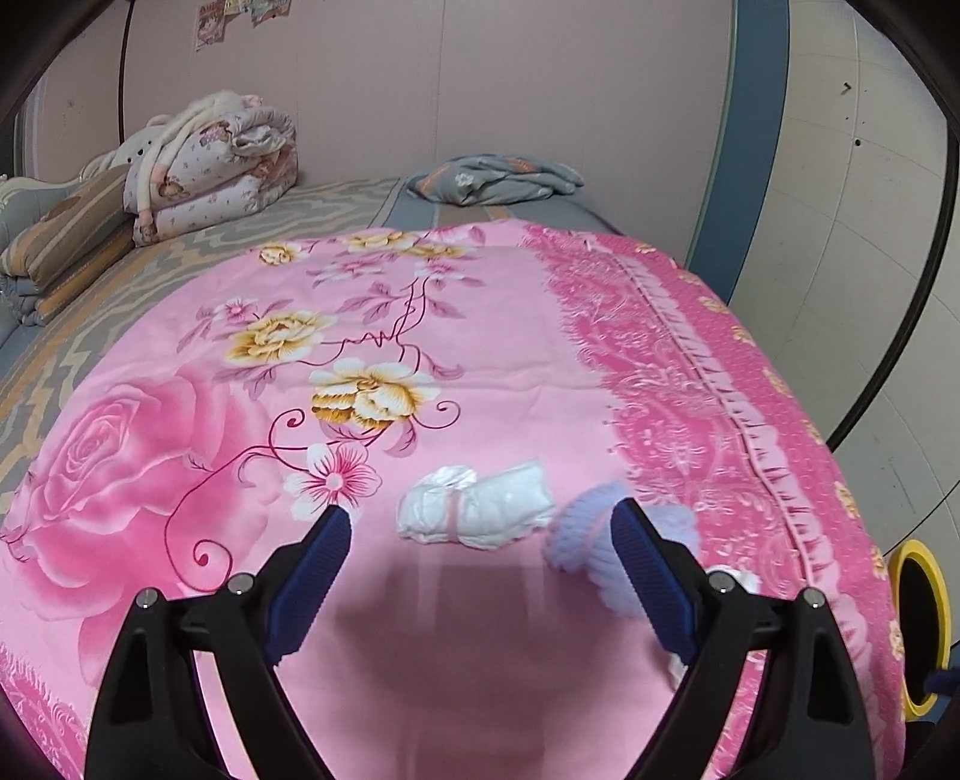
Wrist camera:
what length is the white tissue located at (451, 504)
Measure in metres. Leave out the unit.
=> 0.082
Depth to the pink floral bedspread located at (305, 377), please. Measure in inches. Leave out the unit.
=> 10.9
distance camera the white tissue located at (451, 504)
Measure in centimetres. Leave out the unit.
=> 18.6
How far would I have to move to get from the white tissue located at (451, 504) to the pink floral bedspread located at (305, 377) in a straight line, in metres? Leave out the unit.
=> 0.175
